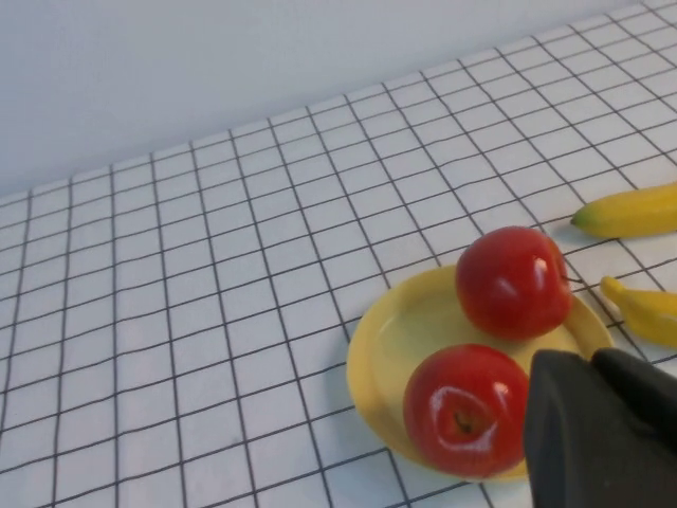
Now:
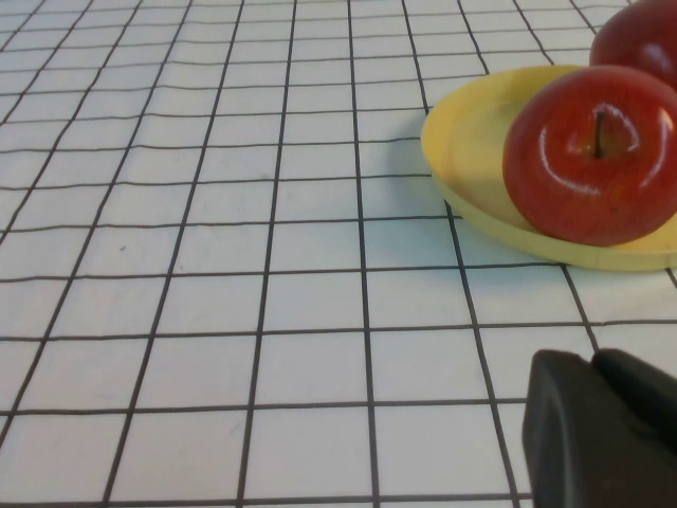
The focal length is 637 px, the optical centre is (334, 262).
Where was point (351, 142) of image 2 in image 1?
[293, 380]
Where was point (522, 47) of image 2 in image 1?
[402, 230]
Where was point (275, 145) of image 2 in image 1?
[234, 400]
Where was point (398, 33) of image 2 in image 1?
[300, 235]
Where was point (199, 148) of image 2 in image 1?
[174, 421]
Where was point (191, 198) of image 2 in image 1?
[184, 482]
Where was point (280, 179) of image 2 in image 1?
[248, 440]
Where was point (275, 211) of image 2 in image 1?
[254, 478]
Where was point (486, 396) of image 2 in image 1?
out of view
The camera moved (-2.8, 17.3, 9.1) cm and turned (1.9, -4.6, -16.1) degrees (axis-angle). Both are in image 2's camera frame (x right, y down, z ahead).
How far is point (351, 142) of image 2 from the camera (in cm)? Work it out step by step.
In image 1: (293, 380)
Lens distortion: small
Corrected for the turn = (293, 380) rotated by (-1.9, 4.6, 16.1) degrees = (309, 392)
Disparity in y = 392 − 142 = 250 px
Pixels from centre = 392 − 262 = 130 px
Depth = (focal length × move down − pixels from centre × move ahead) / disparity = (637 × 17.3 − 130 × 9.1) / 250 = (11020.1 − 1183) / 250 = 9837.1 / 250 = 39.3 cm
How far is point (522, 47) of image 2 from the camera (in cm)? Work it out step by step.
In image 1: (402, 230)
Lens distortion: small
Corrected for the turn = (402, 230) rotated by (-1.9, 4.6, 16.1) degrees = (457, 278)
Disparity in y = 278 − 47 = 231 px
Pixels from centre = 278 − 262 = 16 px
Depth = (focal length × move down − pixels from centre × move ahead) / disparity = (637 × 17.3 − 16 × 9.1) / 231 = (11020.1 − 145.6) / 231 = 10874.5 / 231 = 47.1 cm
